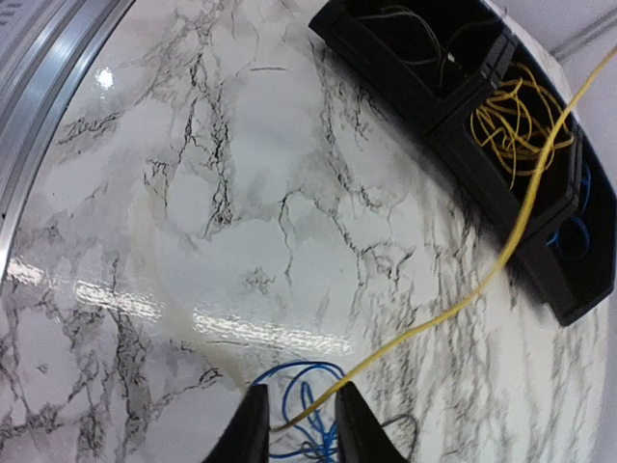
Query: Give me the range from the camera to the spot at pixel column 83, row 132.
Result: about 166 mm
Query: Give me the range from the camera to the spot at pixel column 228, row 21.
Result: about 221 mm
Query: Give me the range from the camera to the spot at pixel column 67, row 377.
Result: about 134 mm
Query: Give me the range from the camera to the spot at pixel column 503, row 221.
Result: about 232 mm
